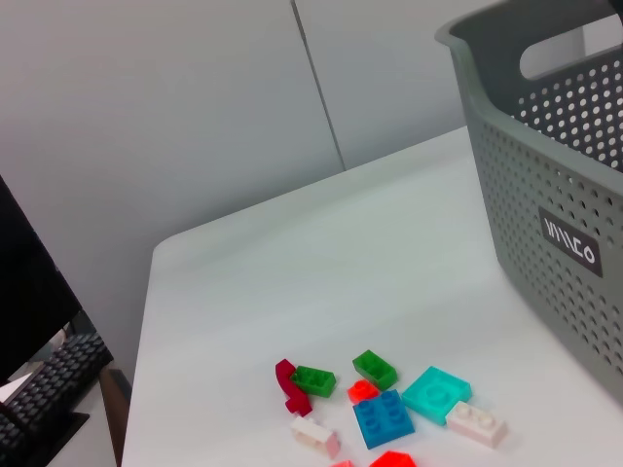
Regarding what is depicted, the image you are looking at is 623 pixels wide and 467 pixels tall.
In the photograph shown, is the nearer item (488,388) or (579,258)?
(579,258)

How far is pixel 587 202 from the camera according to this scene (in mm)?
276

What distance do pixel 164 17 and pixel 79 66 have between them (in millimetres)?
110

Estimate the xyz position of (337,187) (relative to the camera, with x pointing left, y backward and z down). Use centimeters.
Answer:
(-2.5, -72.5, -6.0)

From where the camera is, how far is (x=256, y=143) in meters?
0.74

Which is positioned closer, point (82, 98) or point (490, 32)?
point (490, 32)

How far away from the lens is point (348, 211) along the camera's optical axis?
65.7 cm

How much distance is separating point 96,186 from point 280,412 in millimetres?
436

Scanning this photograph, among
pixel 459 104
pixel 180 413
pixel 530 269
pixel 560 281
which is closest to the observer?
pixel 560 281

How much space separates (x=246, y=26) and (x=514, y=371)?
0.48 m

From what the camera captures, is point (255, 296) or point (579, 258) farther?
point (255, 296)

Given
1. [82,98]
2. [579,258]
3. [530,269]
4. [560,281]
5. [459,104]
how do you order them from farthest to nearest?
1. [459,104]
2. [82,98]
3. [530,269]
4. [560,281]
5. [579,258]

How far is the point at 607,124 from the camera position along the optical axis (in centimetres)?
48.4

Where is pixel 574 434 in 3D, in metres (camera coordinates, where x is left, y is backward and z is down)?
(-0.144, -0.334, 0.111)

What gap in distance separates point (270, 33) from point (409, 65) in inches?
6.87

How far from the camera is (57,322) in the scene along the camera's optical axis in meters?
0.90

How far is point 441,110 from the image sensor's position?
30.03 inches

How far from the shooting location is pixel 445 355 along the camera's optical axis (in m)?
0.42

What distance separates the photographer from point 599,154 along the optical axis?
1.620ft

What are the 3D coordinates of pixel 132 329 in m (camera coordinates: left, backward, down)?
(0.260, -0.836, 0.131)

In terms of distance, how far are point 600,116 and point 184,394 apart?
0.40m

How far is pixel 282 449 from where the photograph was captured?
391 mm

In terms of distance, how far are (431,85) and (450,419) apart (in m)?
0.49
